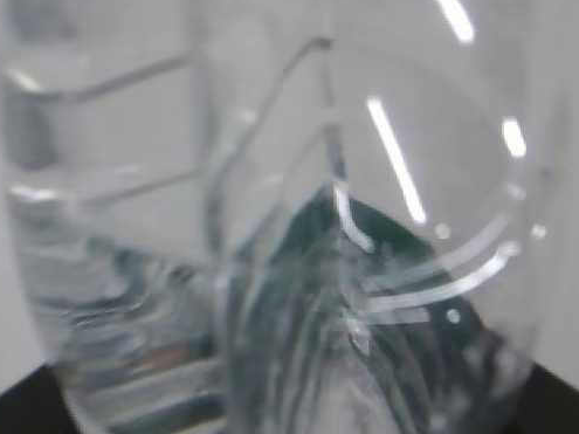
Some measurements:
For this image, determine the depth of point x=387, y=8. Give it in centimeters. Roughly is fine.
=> about 36 cm
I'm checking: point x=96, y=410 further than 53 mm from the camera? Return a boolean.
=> true
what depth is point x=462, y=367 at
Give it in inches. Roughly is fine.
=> about 4 in
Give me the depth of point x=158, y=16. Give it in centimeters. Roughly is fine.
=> about 35 cm
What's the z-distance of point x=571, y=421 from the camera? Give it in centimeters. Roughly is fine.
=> about 7 cm
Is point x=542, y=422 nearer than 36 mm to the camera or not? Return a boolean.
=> false
